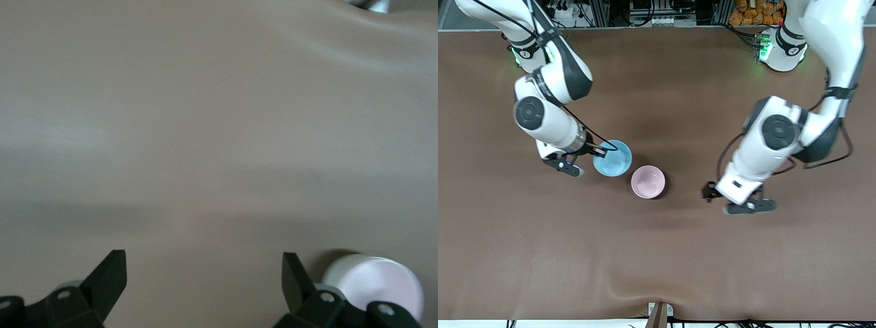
Q: Based on the wrist camera image, which vertical direction must the end effector shift to point directly at the pink bowl at (376, 283)?
=> down
Would the gripper have to move left or right to meet the pink bowl at (376, 283)?
=> right
How far must you still advance to be level with the pink bowl at (376, 283)? Give it in inches.
=> 7.2
